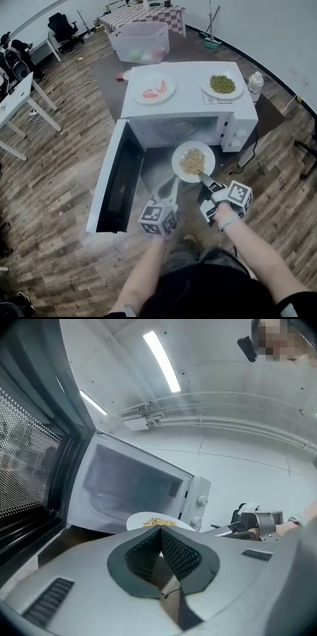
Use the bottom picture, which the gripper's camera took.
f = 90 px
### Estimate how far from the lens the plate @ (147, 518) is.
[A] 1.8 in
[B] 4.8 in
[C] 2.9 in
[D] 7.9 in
D

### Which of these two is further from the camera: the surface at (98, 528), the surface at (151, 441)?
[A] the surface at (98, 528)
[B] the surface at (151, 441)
B

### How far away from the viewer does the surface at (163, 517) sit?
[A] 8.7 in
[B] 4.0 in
A

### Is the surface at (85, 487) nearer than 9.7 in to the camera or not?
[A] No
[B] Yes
A

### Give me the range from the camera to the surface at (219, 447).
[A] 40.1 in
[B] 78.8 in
B

